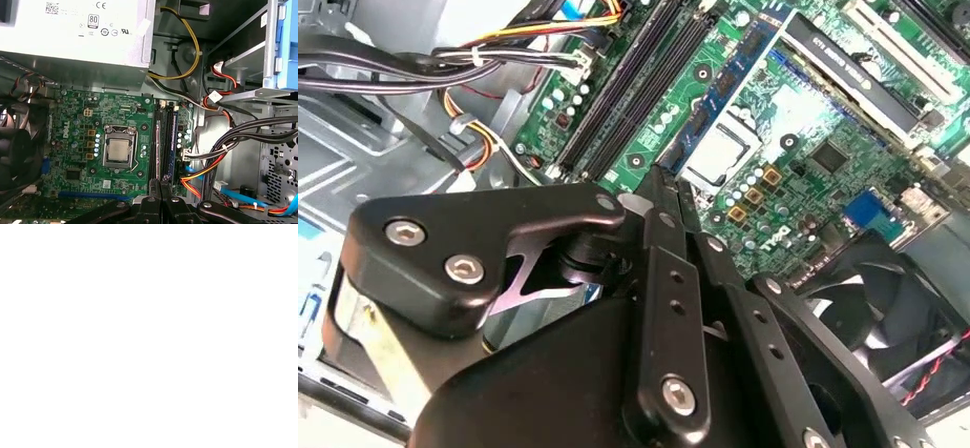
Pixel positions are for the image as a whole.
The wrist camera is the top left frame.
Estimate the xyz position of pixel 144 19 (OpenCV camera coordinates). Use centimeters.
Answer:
(-0.4, -8.3, 16.0)

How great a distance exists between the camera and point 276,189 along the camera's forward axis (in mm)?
310

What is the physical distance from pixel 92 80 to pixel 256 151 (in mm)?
314

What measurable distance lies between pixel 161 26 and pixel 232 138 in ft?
0.65

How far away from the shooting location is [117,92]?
304mm

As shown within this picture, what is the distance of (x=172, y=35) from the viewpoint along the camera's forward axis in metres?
0.31

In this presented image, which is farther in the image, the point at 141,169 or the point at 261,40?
the point at 141,169

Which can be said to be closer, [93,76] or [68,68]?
[68,68]

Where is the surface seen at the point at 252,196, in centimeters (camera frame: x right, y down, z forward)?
(16.5, 13.0, 29.0)

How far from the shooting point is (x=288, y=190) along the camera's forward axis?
0.29 m

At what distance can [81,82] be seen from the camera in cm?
27.3

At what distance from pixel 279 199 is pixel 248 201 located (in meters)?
0.08

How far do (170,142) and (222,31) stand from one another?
18.6 cm

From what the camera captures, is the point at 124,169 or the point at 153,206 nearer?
the point at 153,206

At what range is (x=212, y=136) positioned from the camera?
0.33m

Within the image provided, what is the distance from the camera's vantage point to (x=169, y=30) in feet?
0.97

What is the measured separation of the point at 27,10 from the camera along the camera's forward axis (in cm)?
15.1
